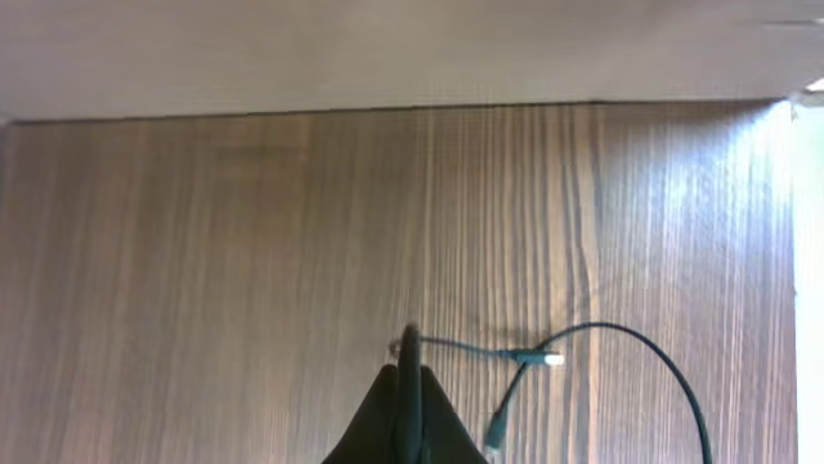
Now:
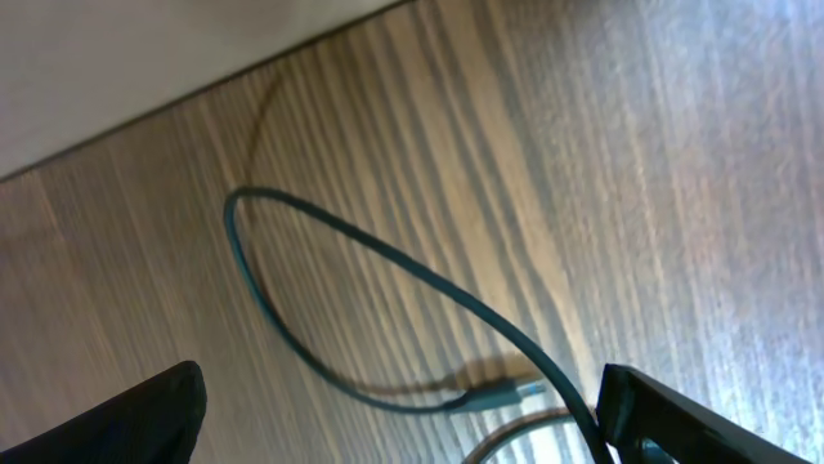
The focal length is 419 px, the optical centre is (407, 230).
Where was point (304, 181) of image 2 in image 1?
[472, 171]
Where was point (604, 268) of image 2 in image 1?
[619, 263]
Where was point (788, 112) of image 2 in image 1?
[723, 213]
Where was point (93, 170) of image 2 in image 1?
[346, 126]
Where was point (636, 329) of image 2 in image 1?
[628, 301]
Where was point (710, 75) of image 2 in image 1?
[692, 184]
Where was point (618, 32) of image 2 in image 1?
[655, 152]
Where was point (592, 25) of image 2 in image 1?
[644, 145]
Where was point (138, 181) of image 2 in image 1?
[372, 140]
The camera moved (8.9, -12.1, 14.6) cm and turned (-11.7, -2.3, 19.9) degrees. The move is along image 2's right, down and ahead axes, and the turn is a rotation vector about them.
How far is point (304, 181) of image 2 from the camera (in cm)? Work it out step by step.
In image 1: (472, 171)
Lens distortion: small
Corrected for the turn = (472, 171) rotated by (11.7, 2.3, -19.9) degrees = (452, 58)
Parallax in x = 452 − 304 = 148 px
Pixels from centre = 452 − 407 = 45 px
Depth = (focal length × move right − pixels from centre × move ahead) / parallax = (419 × 8.9 − 45 × 14.6) / 148 = (3729.1 − 657) / 148 = 3072.1 / 148 = 20.8 cm
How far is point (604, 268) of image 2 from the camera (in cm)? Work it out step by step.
In image 1: (619, 263)
Lens distortion: small
Corrected for the turn = (619, 263) rotated by (11.7, 2.3, -19.9) degrees = (629, 98)
Parallax in y = 98 − 268 = -170 px
Pixels from centre = 98 − 230 = -132 px
Depth = (focal length × move down − pixels from centre × move ahead) / parallax = (419 × (-12.1) − (-132) × 14.6) / (-170) = (-5069.9 − (-1927.2)) / (-170) = -3142.7 / (-170) = 18.5 cm
